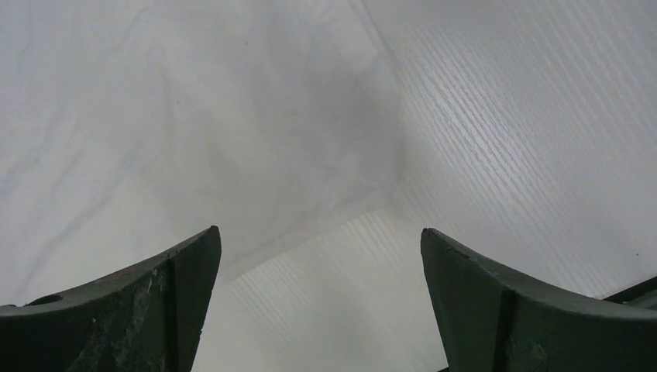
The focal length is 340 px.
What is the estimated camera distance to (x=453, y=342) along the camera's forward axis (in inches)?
4.40

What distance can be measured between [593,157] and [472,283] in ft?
0.521

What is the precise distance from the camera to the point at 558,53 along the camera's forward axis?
0.613 feet

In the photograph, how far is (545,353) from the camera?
66mm

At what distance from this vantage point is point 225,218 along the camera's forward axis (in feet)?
0.813

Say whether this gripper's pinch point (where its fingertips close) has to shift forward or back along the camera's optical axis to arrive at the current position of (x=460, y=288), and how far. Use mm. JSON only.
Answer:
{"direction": "back", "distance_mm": 43}

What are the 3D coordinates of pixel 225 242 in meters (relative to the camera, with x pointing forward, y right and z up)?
(0.252, -0.078, -0.041)

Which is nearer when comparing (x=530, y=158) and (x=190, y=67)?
(x=530, y=158)

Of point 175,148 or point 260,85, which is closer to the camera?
point 260,85

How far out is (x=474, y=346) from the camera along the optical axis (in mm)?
96

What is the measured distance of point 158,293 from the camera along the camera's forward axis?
93mm

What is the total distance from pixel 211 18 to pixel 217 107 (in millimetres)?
56

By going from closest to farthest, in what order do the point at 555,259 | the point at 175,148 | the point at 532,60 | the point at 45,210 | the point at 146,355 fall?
the point at 146,355 → the point at 532,60 → the point at 555,259 → the point at 175,148 → the point at 45,210

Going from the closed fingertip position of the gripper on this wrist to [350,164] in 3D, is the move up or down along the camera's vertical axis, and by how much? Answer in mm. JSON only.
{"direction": "up", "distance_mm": 36}

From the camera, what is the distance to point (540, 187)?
0.675 feet

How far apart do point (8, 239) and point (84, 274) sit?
0.076 metres

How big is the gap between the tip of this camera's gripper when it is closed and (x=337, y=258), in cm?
9.6

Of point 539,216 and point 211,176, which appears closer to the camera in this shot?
point 539,216

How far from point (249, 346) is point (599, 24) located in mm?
319

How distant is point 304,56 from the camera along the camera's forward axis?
21.1 cm

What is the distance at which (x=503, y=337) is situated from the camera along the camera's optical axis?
8.1 cm

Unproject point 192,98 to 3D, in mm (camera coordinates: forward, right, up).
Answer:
(230, -94, 62)

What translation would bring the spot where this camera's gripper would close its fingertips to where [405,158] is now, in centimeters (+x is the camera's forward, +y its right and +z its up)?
(6.6, 5.3, 4.0)

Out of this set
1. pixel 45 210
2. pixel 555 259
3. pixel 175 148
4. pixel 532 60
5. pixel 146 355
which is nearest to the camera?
pixel 146 355

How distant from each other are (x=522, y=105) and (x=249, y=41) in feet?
0.567

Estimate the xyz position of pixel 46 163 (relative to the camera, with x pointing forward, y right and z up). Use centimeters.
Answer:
(26.3, -22.5, 2.0)

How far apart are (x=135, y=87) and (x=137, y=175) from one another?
65 millimetres
